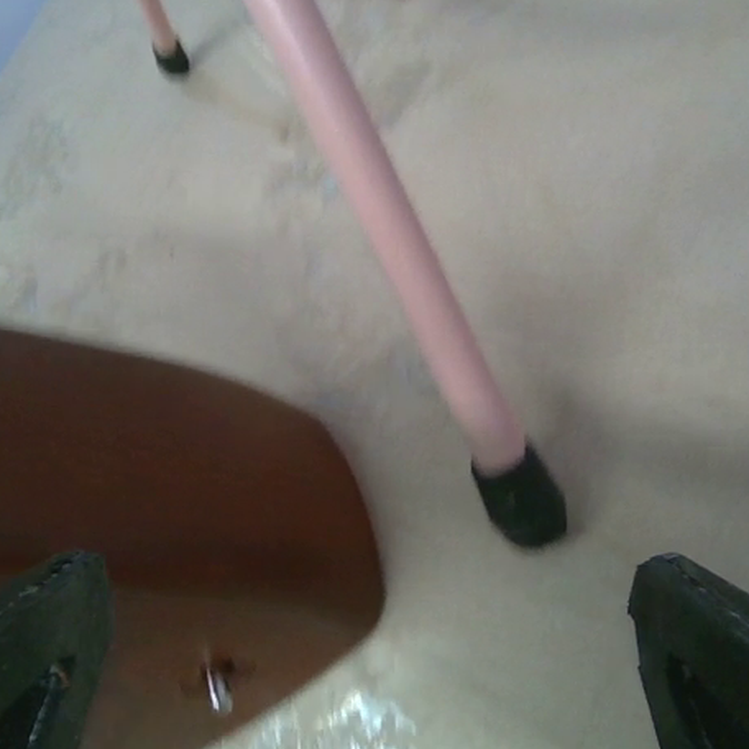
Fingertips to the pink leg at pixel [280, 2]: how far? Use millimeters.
108 millimeters

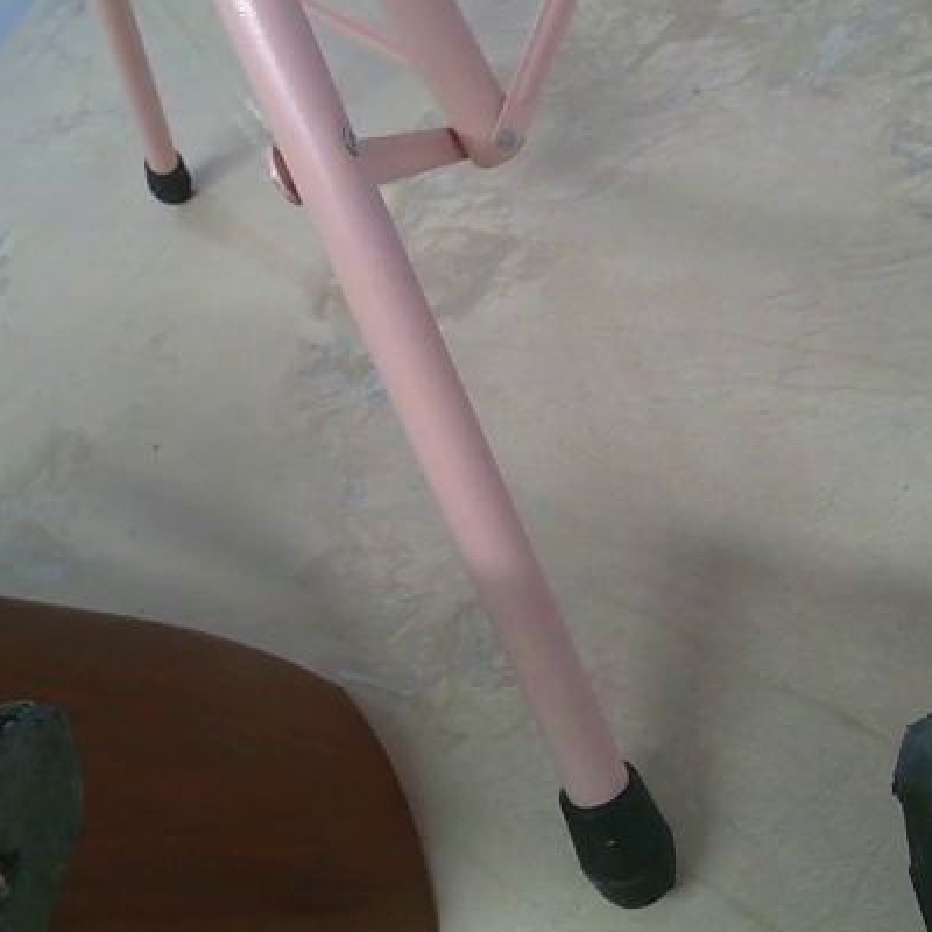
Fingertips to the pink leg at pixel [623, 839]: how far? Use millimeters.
97 millimeters

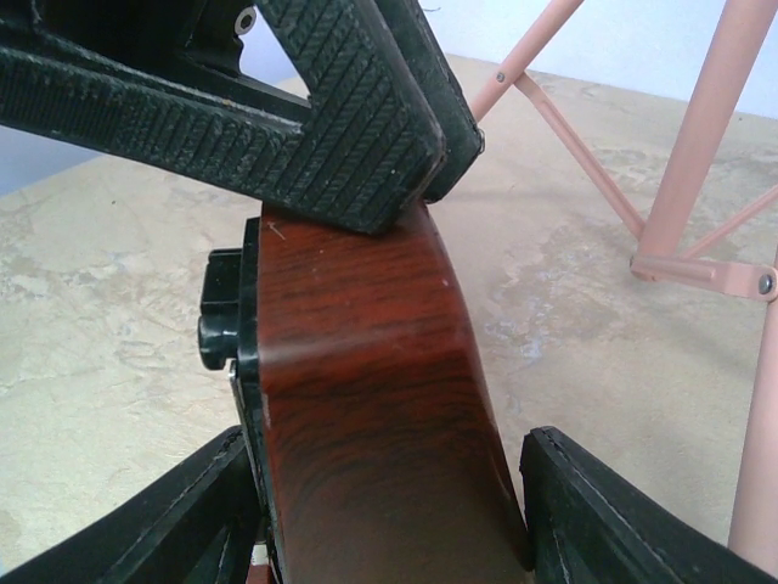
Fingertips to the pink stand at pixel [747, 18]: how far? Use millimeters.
224 millimeters

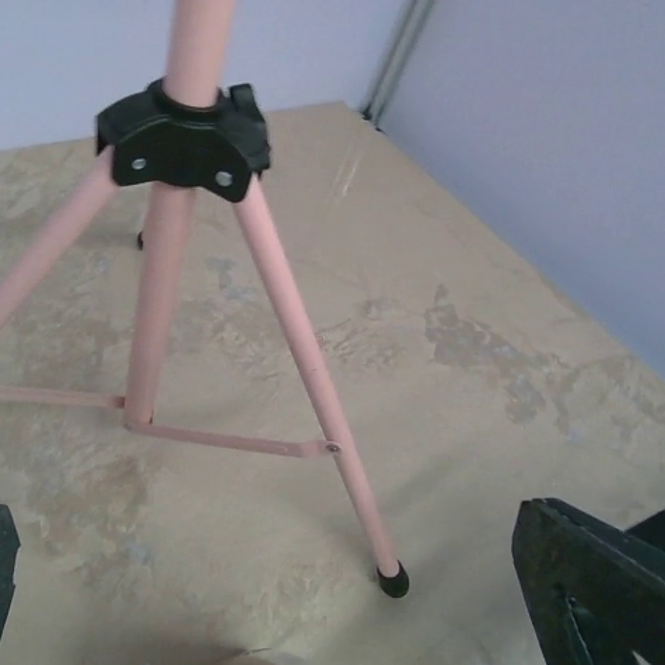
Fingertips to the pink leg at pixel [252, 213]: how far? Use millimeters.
145 millimeters

